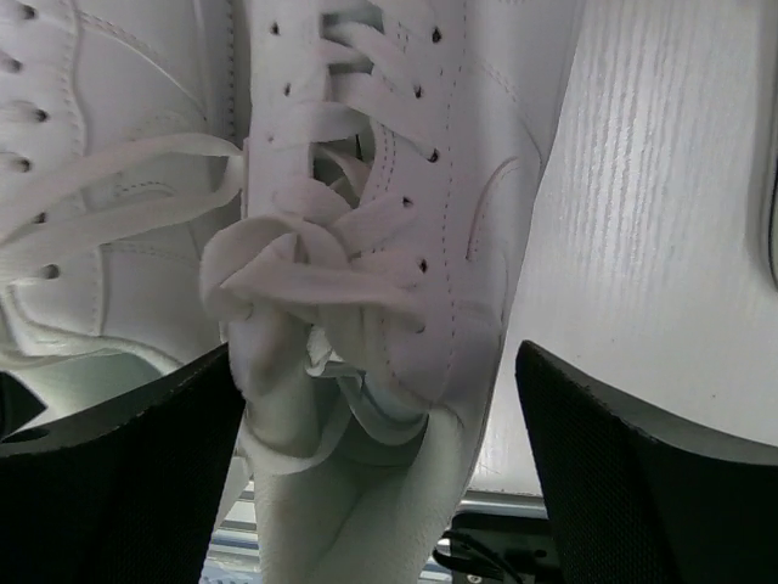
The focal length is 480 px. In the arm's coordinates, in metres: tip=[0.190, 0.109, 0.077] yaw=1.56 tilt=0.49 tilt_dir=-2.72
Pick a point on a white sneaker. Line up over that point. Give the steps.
White sneaker: at (404, 121)
Spot straight below the gripper: (419, 267)
Gap right in the picture ≈ 0.009 m (as if seen from straight overhead; perspective puts the point's pixel left of the landing spot)
Gap up in the picture ≈ 0.070 m
Picture right, in the arm's axes = (cos(yaw), sin(yaw)) = (cos(1.56), sin(1.56)) = (0.011, 1.000)
Picture up, in the arm's axes = (-sin(yaw), cos(yaw)) = (-1.000, 0.011)
Move = gap right × picture right + gap up × picture up = 0.009 × (0.011, 1.000) + 0.070 × (-1.000, 0.011) = (-0.070, 0.010) m
New position = tip + move = (0.190, 0.109) + (-0.070, 0.010) = (0.120, 0.119) m
Length of the move = √((-0.070)² + 0.010²) = 0.071 m
Lined up before the move (within 0.02 m)? 0.071 ≥ 0.02, so no
